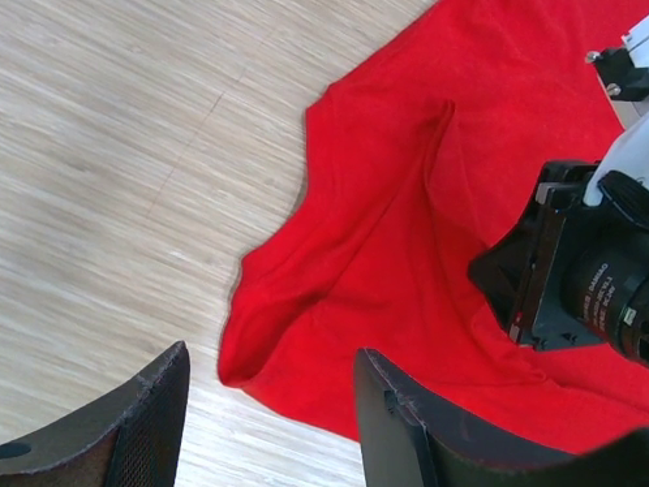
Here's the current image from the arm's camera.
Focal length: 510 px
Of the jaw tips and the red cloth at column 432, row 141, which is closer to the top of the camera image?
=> the red cloth at column 432, row 141
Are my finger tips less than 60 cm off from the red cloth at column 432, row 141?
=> yes
